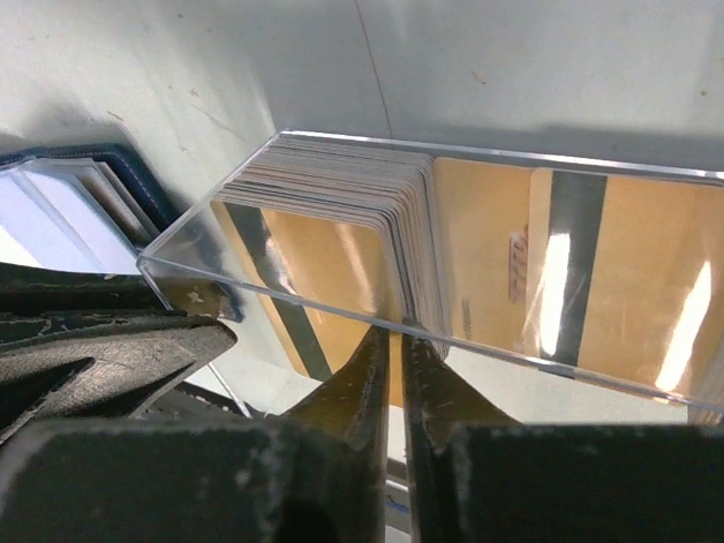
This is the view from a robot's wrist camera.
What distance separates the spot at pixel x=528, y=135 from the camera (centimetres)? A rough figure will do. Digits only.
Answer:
12
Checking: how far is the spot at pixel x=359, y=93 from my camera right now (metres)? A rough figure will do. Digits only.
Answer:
0.14
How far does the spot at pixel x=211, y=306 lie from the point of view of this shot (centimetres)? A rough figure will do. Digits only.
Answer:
15
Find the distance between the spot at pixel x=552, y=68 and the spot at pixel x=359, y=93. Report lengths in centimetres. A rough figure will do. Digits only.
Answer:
5
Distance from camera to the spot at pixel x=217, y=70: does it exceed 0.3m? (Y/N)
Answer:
N
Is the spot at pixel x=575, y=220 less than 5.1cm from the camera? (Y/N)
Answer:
N
